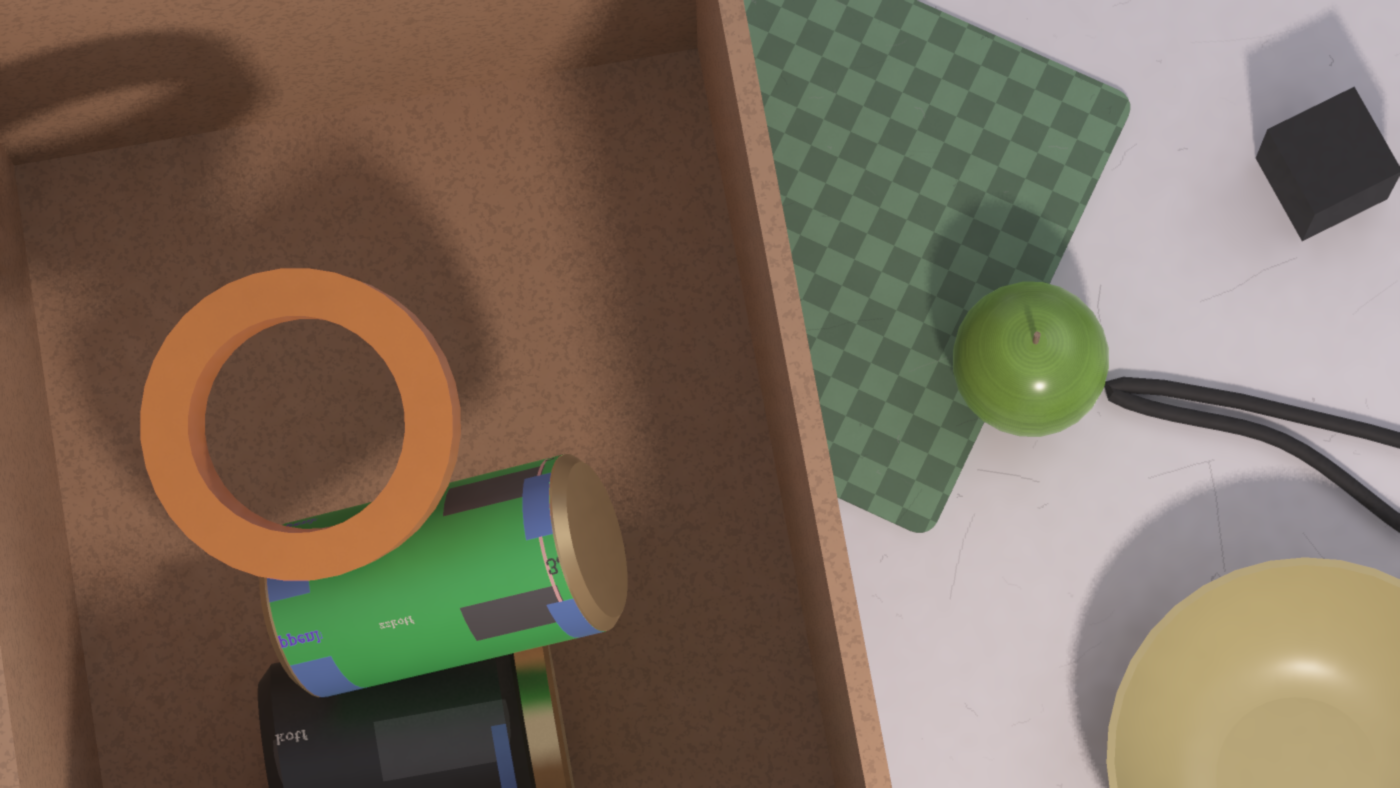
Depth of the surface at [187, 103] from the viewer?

About 5.4 ft

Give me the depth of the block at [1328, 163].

About 5.4 ft

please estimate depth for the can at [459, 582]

About 4.9 ft

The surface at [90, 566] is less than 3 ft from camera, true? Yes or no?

No

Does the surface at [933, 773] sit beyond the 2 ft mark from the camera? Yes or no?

Yes

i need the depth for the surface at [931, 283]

About 5.5 ft

